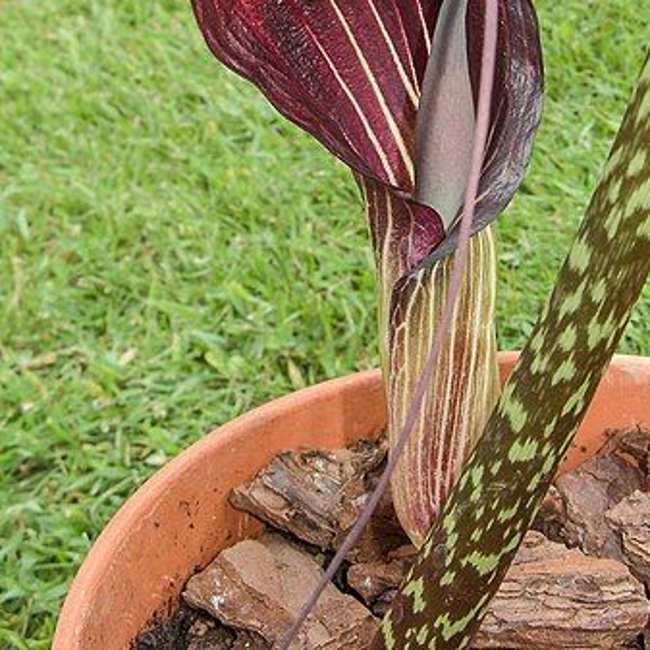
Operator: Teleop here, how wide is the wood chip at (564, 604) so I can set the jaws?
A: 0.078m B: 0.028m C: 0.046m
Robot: B
